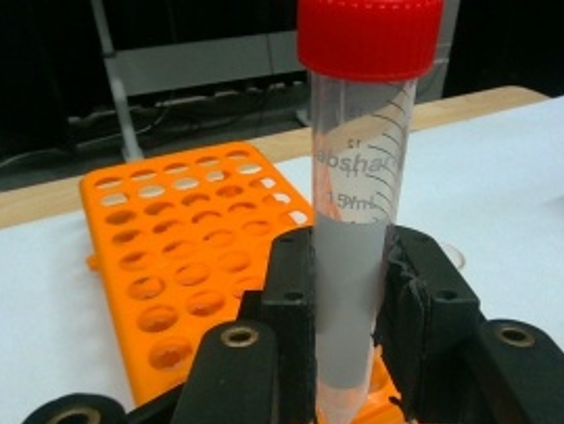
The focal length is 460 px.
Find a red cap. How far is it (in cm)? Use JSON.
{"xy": [366, 38], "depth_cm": 5.5}
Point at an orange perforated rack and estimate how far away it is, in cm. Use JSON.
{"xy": [189, 209], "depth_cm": 27.5}
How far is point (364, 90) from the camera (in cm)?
6.0
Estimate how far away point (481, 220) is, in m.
0.353
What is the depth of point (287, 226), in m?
0.262
